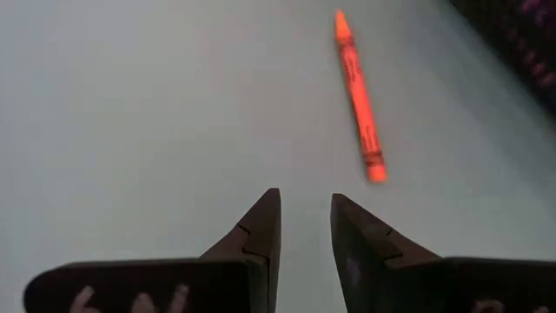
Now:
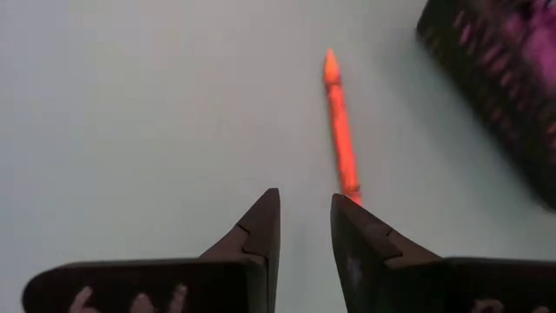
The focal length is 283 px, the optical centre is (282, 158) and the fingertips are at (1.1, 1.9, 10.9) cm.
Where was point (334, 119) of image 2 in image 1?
[349, 81]
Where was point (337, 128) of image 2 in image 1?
[353, 89]
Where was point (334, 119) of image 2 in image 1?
[349, 81]
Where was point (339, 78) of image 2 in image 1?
[351, 38]
